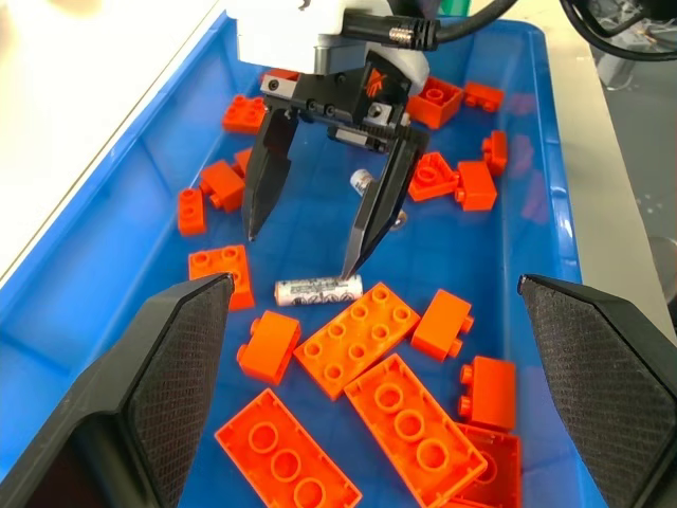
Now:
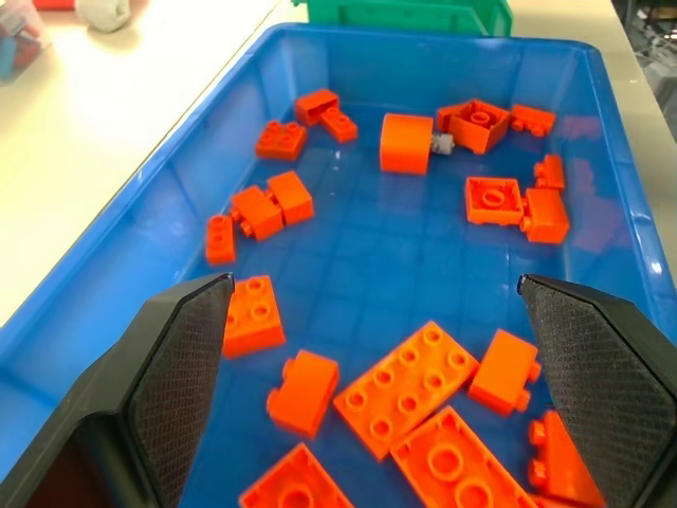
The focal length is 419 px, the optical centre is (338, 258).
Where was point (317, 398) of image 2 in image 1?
[281, 351]
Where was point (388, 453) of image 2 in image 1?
[342, 392]
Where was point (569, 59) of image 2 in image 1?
[517, 40]
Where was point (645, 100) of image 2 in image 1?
[589, 76]
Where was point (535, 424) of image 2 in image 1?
[465, 367]
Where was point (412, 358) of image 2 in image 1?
[362, 314]
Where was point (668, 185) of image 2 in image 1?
[599, 159]
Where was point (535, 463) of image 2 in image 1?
[463, 398]
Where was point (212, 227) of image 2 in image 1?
[183, 200]
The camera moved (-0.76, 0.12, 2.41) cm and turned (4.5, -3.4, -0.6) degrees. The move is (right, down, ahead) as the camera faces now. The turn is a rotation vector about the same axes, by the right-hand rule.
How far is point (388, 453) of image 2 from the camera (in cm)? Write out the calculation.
In image 1: (342, 392)
Lens distortion: small
Corrected for the turn = (342, 392) rotated by (-4.5, 3.4, 0.6) degrees = (366, 430)
Parallax in y = 430 − 453 = -23 px
Pixels from centre = 430 − 258 = 172 px
Depth = (focal length × move down − pixels from centre × move ahead) / parallax = (419 × 0.12 − 172 × 2.41) / (-23) = (50.28 − 414.52) / (-23) = -364.24 / (-23) = 15.8 cm
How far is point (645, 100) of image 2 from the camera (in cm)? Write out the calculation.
In image 1: (589, 76)
Lens distortion: too large to triangulate
Depth by eye ≈ 33.8 cm
